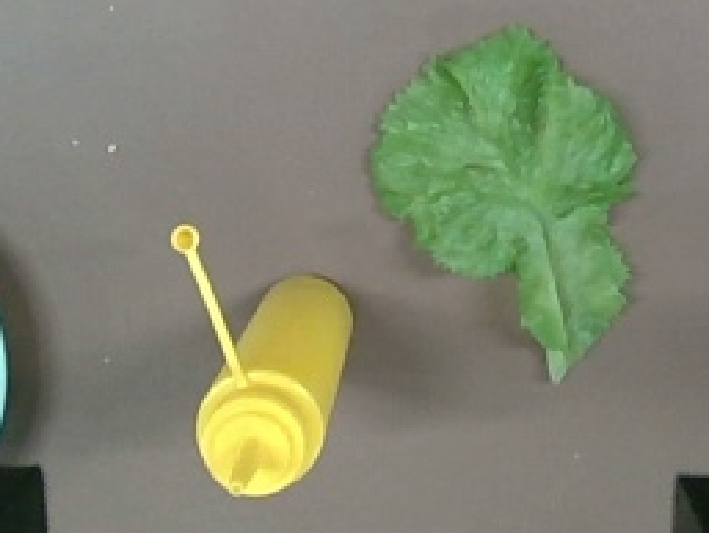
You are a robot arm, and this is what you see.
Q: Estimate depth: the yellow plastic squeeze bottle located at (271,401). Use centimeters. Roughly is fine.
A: That's 39 centimeters.
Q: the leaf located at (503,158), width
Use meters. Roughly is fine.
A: Close to 0.14 meters.
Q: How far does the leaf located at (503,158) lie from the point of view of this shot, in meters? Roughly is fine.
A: Its depth is about 0.52 meters.
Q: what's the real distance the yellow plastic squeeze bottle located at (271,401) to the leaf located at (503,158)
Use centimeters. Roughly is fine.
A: About 18 centimeters, straight-line.
